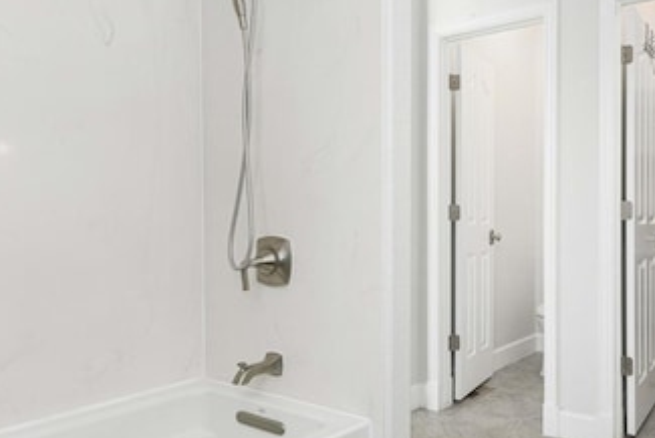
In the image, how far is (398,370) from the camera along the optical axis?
1813 mm

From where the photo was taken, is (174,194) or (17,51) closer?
(17,51)

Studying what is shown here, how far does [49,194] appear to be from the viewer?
1988 millimetres

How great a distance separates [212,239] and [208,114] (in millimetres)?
466

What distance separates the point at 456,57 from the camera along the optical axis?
11.1ft

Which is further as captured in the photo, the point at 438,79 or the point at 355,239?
the point at 438,79

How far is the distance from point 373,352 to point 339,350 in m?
0.13

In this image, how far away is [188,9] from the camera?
2312 millimetres

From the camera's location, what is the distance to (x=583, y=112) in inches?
107

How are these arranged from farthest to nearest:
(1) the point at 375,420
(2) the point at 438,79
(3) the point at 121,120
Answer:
(2) the point at 438,79, (3) the point at 121,120, (1) the point at 375,420

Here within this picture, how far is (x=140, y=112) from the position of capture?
2193 millimetres

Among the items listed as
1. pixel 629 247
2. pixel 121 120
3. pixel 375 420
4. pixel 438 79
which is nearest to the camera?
pixel 375 420

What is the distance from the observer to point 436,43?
3.29m

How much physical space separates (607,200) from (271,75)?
64.2 inches

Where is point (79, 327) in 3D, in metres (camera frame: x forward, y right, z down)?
(2.04, -0.76, 0.34)

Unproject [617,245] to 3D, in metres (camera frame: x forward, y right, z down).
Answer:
(2.62, 1.36, 0.12)

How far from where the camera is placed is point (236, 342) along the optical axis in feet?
7.31

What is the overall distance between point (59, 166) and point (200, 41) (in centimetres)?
70

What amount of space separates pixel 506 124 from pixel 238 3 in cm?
259

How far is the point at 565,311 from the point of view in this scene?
277cm

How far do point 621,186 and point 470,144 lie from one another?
3.51ft

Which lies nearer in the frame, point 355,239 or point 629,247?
point 355,239

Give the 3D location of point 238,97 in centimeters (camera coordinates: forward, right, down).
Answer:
(222, -30, -43)
